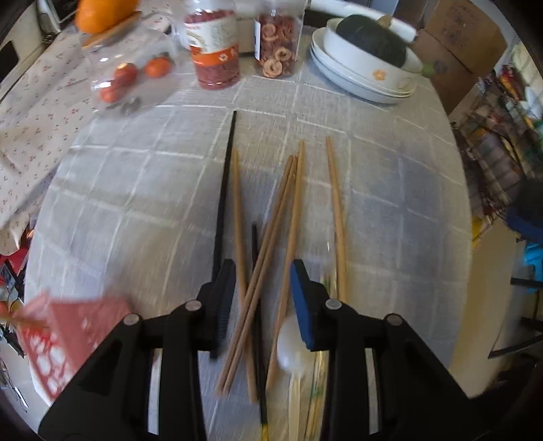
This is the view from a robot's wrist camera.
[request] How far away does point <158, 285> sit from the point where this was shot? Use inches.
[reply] About 6.3 inches.
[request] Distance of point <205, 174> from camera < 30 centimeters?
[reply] Yes.
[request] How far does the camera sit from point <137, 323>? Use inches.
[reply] 2.4 inches from the camera.
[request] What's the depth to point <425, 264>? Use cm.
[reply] It's roughly 17.1 centimeters from the lens.
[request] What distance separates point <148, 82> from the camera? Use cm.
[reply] Maybe 23.6 centimeters.
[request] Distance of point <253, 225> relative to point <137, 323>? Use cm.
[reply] My estimate is 12.8 centimeters.
